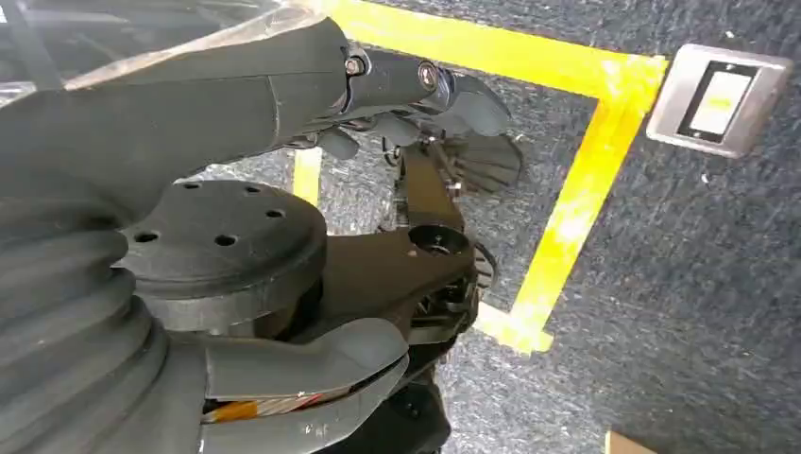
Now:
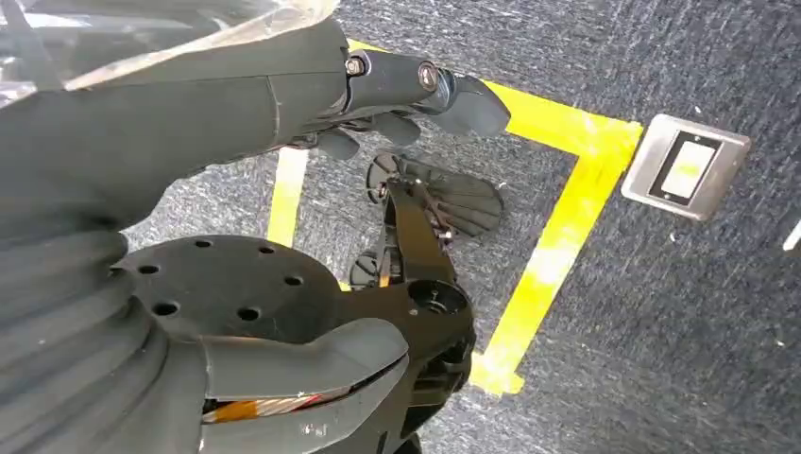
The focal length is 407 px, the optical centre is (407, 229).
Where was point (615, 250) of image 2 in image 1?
[642, 197]
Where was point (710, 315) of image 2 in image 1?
[750, 260]
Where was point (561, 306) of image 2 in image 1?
[587, 260]
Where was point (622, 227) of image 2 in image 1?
[649, 172]
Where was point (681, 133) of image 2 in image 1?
[711, 63]
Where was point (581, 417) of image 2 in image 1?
[613, 372]
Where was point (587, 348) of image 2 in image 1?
[617, 302]
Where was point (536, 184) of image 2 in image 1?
[554, 134]
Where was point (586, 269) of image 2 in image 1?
[611, 219]
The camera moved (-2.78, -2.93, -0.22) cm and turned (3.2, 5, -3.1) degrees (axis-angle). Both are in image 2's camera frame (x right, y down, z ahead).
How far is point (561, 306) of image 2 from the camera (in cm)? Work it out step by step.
Same point in image 1: (587, 260)
Lens distortion: small
With the camera's turn undone = (587, 260) rotated by (-3.2, -5, 3.1) degrees = (545, 290)
Shift in x = 545 - 561 = -16 px
Pixels from centre = 545 - 407 = 138 px
Depth = (focal length * move right - pixels from centre * move ahead) / shift = (407 * (-2.78) - 138 * (-0.22)) / (-16) = (-1131.46 - (-30.36)) / (-16) = -1101.1 / (-16) = 68.8 cm
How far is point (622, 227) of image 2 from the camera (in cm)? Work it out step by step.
Same point in image 1: (649, 172)
Lens distortion: small
With the camera's turn undone = (649, 172) rotated by (-3.2, -5, 3.1) degrees = (604, 209)
Shift in x = 604 - 622 = -18 px
Pixels from centre = 604 - 407 = 197 px
Depth = (focal length * move right - pixels from centre * move ahead) / shift = (407 * (-2.78) - 197 * (-0.22)) / (-18) = (-1131.46 - (-43.34)) / (-18) = -1088.12 / (-18) = 60.5 cm
